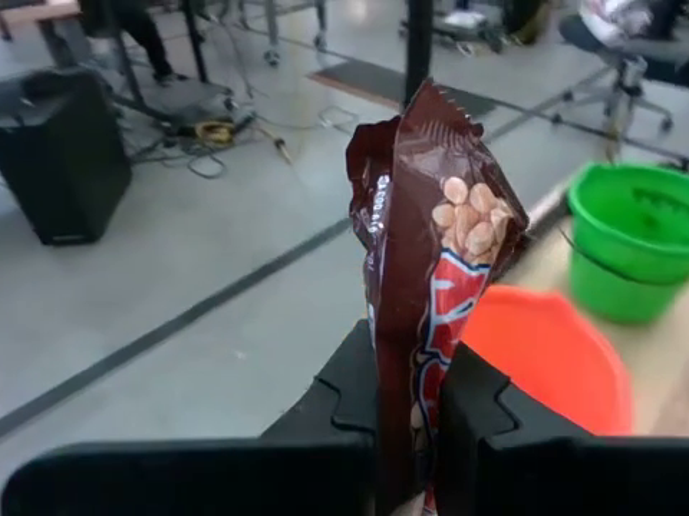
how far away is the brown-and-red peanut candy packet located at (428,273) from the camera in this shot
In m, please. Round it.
about 0.08 metres
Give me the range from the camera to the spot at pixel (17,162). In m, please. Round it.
about 1.82 metres
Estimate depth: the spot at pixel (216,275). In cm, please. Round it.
about 191 centimetres
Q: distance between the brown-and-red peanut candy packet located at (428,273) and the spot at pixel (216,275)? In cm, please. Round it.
about 191 centimetres
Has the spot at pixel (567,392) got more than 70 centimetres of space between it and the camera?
no
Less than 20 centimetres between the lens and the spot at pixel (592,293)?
no
